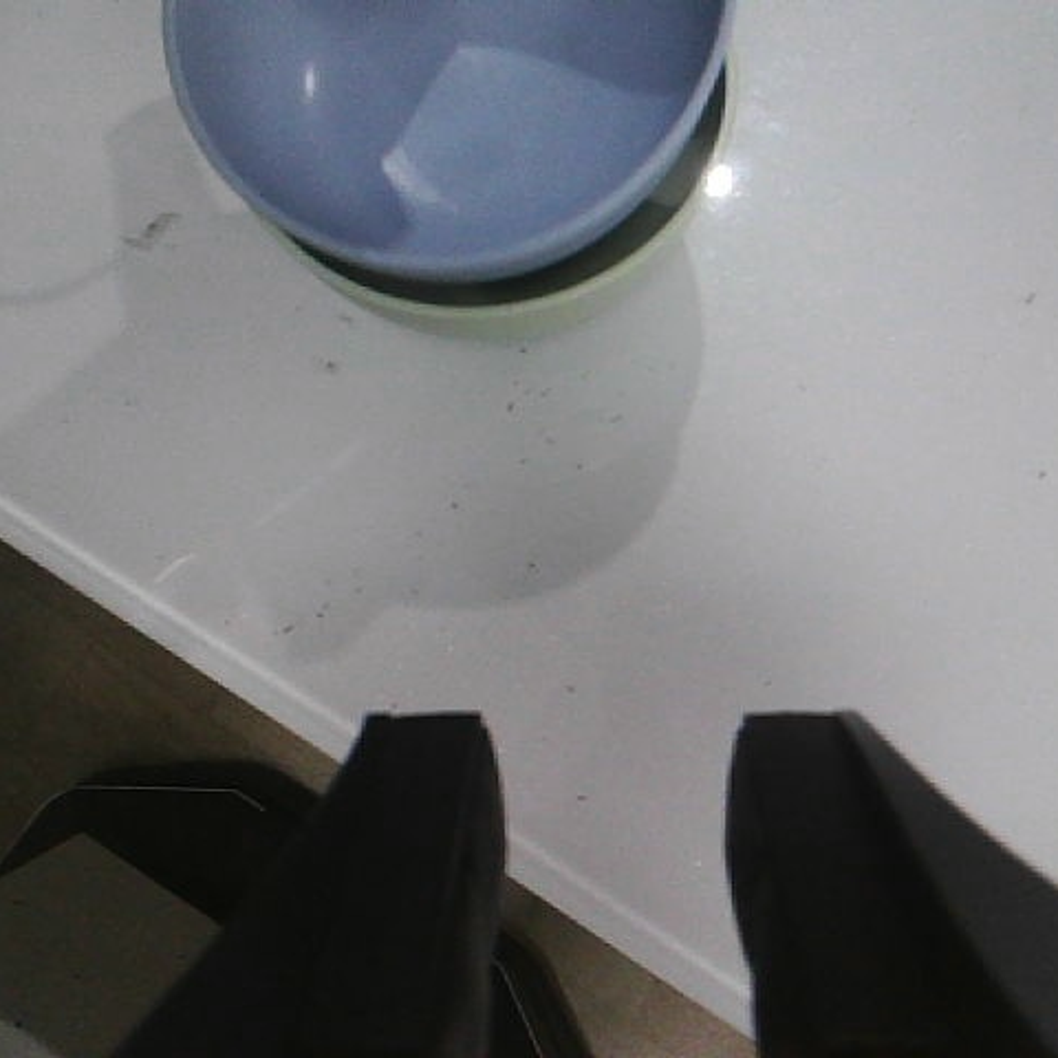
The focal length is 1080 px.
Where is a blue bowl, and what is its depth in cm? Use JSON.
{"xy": [441, 142], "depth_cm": 33.3}
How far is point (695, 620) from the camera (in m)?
0.305
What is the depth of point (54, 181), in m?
0.348
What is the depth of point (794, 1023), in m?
0.083
